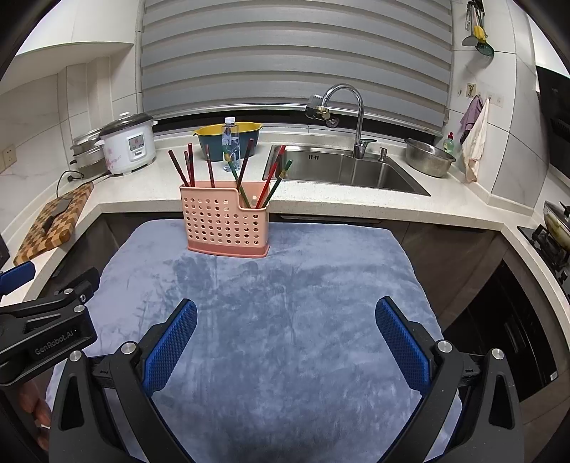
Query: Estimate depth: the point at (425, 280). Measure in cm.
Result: 76.9 cm
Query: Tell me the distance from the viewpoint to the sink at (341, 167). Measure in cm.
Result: 98.4 cm
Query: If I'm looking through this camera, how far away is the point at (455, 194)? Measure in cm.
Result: 70.2 cm
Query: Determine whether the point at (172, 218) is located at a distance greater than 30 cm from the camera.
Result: Yes
